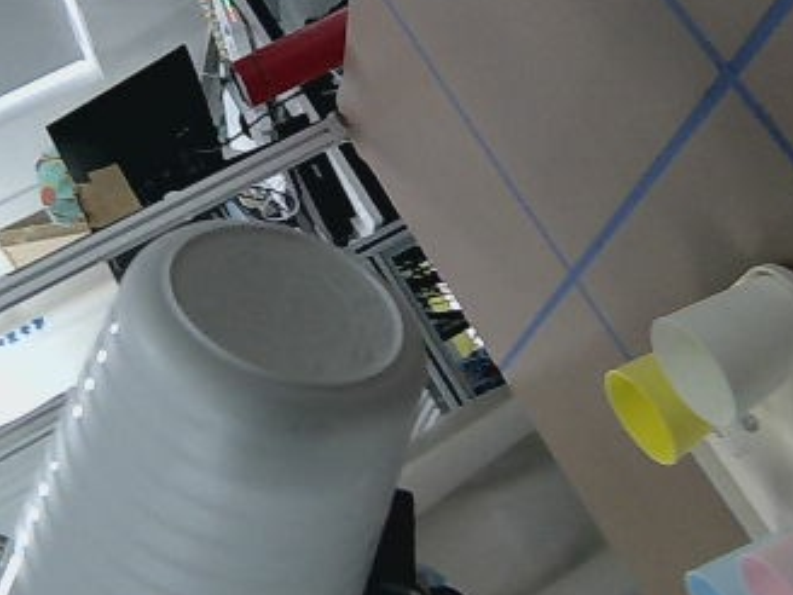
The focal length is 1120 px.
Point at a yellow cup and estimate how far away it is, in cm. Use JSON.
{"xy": [661, 424], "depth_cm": 78.5}
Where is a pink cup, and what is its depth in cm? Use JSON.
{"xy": [774, 569], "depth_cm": 71.7}
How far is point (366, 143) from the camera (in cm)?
146.8
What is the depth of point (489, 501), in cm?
191.5
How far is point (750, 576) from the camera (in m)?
0.744
